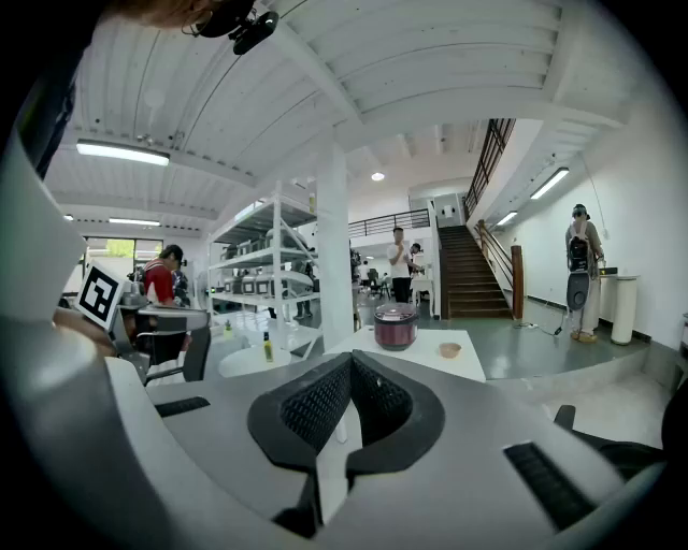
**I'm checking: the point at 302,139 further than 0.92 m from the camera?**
Yes.

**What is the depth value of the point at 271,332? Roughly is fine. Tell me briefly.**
1.6 m from the camera.

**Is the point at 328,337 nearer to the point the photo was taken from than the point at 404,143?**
Yes.

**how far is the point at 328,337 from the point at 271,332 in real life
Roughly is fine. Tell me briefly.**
0.6 m

